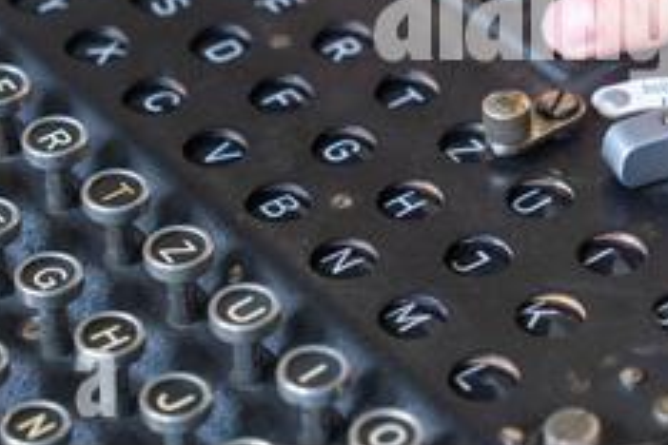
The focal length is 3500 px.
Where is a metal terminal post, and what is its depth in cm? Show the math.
Pixel: (529, 118)
Edge pixels: (483, 129), (586, 106)
Size in the image = √((586 − 483)² + (129 − 106)²) = 106 px
True size ≈ 2.4 cm
Depth = focal length × true size / size in the image = 3500 × 2.4 / 106 = 79.2 cm
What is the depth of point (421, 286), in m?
0.757
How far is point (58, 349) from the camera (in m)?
0.759
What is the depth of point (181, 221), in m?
0.784
